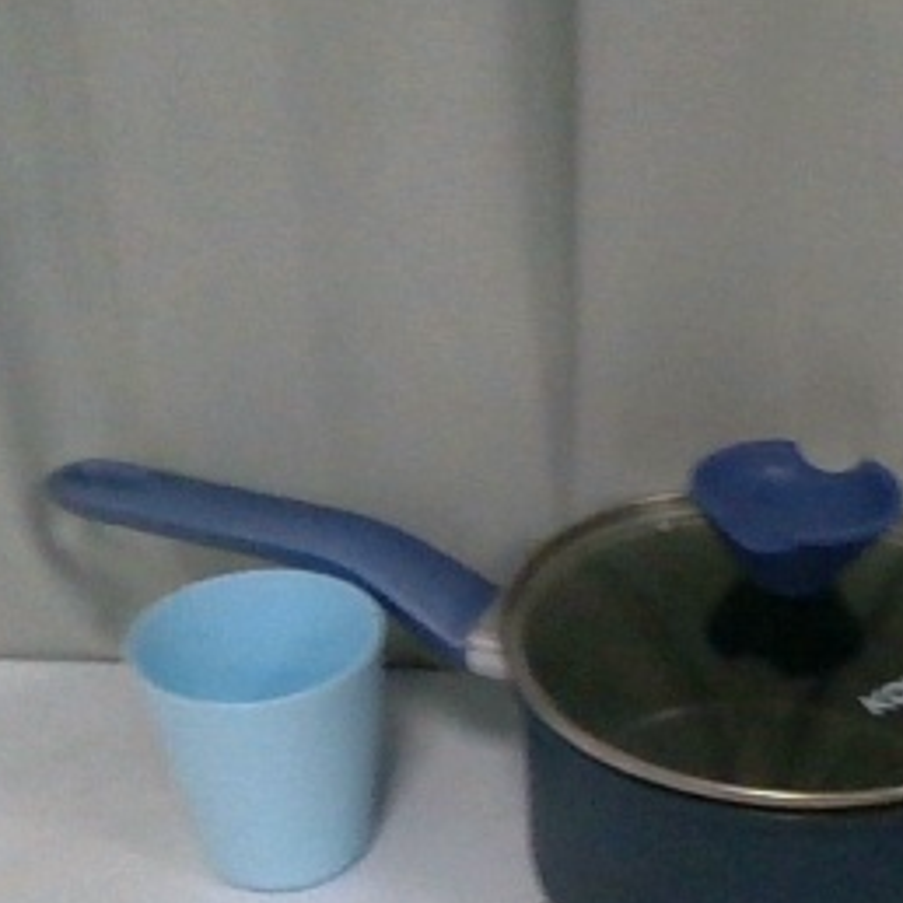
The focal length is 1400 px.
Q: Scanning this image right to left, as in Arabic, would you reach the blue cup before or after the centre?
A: After.
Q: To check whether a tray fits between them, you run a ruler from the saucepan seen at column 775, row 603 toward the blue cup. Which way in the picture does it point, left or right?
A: Left.
